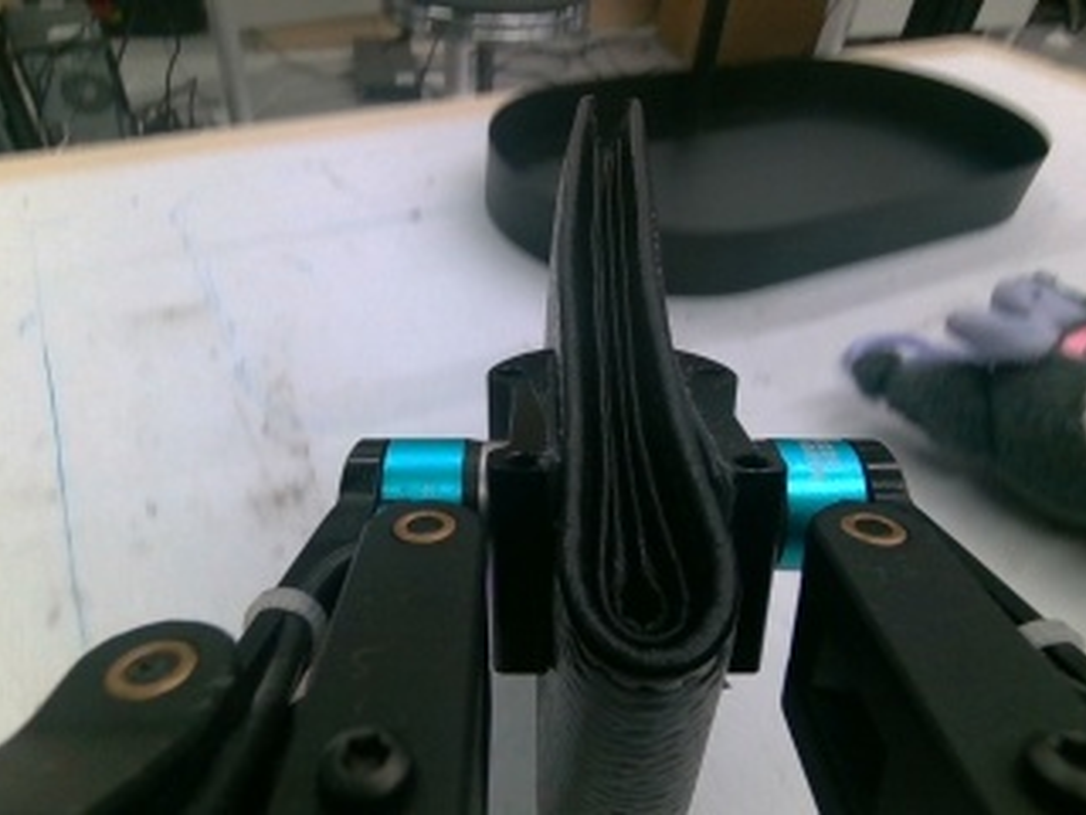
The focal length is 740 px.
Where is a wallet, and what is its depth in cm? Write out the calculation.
Pixel: (632, 443)
Opposite edges: (562, 454), (721, 457)
Size in the image = sqrt((721 - 562)**2 + (457 - 454)**2) = 159 px
Real size ~ 1.8 cm
Depth = focal length * real size / size in the image = 740 * 1.8 / 159 = 8.4 cm
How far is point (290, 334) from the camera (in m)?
0.255
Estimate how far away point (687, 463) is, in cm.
8.3
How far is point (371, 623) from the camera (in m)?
0.062
